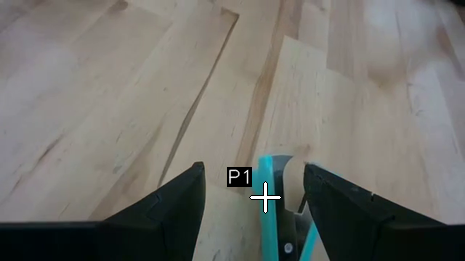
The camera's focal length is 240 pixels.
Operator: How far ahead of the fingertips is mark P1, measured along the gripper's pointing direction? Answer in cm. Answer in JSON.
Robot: {"result_cm": 1.9}
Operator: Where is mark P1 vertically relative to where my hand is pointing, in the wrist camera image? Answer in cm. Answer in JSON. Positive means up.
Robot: {"up_cm": -2.7}
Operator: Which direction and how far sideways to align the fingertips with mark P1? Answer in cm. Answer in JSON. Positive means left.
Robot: {"left_cm": -0.8}
